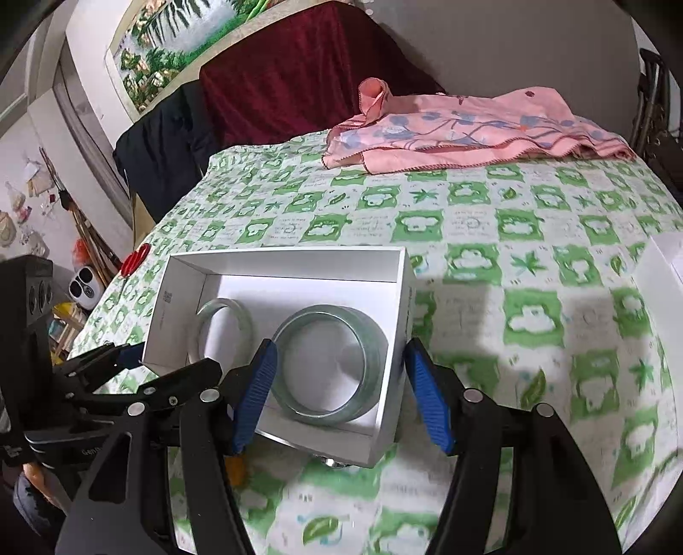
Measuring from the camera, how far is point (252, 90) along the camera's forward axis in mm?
458

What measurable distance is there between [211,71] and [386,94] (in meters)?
0.435

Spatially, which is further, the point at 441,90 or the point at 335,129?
the point at 441,90

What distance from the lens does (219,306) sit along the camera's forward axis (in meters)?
0.192

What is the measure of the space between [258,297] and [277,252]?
0.155 feet

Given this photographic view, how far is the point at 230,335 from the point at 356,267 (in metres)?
0.110

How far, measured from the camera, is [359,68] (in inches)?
14.39

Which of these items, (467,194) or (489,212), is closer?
(489,212)

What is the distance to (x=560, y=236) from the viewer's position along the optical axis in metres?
0.163

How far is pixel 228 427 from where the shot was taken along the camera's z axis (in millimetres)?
65

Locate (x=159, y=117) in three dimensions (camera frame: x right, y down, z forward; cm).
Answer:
(-62.8, -57.0, 62.0)

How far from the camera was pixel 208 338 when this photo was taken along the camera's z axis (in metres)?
0.190

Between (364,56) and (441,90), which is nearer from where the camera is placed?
(364,56)

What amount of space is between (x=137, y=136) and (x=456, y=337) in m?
1.125

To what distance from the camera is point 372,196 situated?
27.2 cm

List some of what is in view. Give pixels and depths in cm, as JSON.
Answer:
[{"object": "counter", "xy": [491, 255], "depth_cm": 17.7}]

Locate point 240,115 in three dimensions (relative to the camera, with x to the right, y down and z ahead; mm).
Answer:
(-242, -405, 518)

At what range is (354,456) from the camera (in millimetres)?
92
